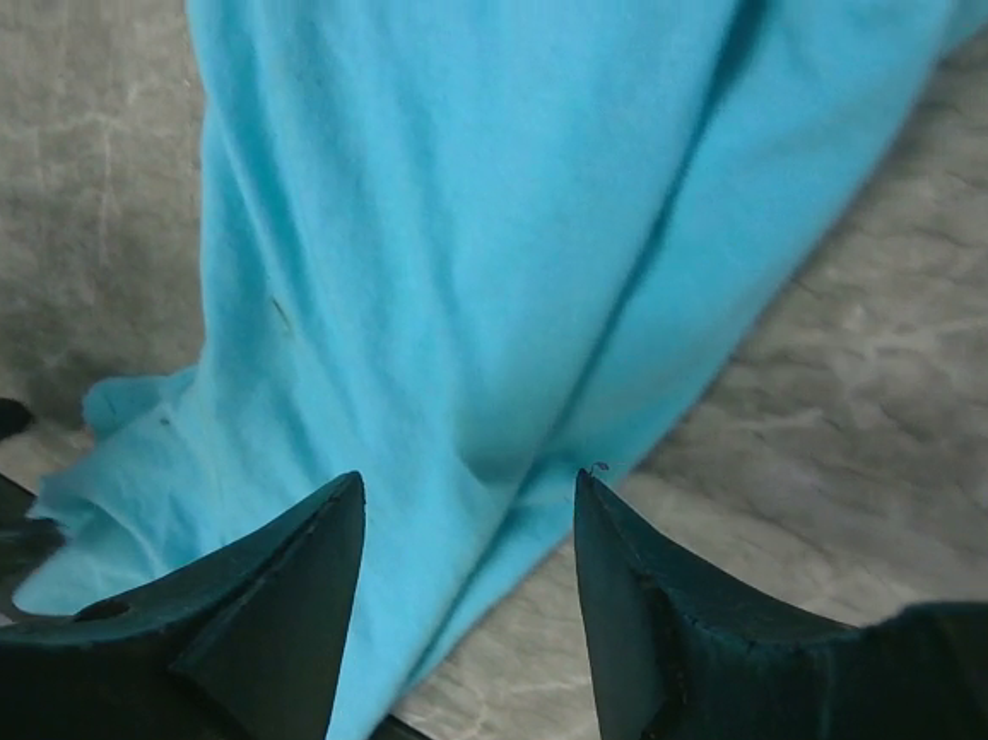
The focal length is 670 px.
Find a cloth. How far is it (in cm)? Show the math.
Location: (501, 223)
Opposite edges: (197, 52), (670, 426)
Apparent size = sqrt((670 - 197)^2 + (426 - 52)^2) = 603 px
True size: about 13.7 cm
Depth = focal length * true size / apparent size = 670 * 13.7 / 603 = 15.2 cm
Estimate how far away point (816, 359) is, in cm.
13.7
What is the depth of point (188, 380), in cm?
21.9
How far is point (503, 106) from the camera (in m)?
0.13
